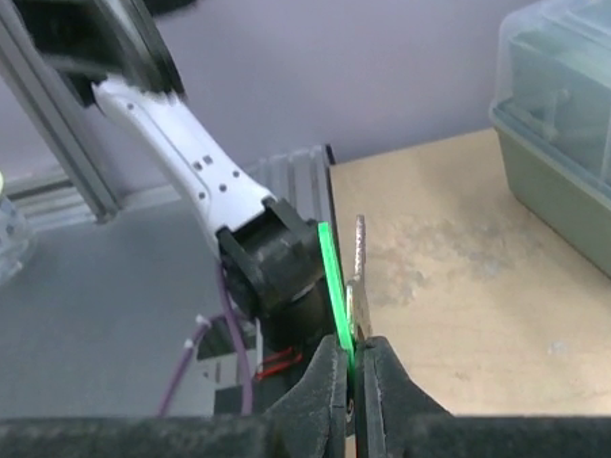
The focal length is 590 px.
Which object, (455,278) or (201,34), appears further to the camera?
(201,34)

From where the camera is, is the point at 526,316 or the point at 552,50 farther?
the point at 526,316

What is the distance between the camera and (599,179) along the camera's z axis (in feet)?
1.533

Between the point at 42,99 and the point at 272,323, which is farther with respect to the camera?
the point at 42,99

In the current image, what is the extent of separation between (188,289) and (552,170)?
405 millimetres

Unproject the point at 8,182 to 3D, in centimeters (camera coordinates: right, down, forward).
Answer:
(-44.8, -7.2, 93.8)

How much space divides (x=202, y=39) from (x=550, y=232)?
45.2cm

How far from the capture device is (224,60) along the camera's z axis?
0.717m

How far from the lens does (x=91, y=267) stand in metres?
0.747

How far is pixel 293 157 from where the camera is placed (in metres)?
0.804

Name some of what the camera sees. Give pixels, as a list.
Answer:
- thin silvery strip (361,264)

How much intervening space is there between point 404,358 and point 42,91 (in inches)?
19.99

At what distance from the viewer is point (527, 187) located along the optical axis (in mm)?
594

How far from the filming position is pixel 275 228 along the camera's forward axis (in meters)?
0.499

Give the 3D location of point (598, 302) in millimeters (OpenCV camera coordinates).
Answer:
(272, 69, 521)

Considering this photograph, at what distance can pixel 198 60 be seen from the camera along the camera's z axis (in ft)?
2.360

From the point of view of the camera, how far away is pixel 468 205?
25.93 inches

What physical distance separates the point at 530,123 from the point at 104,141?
529mm
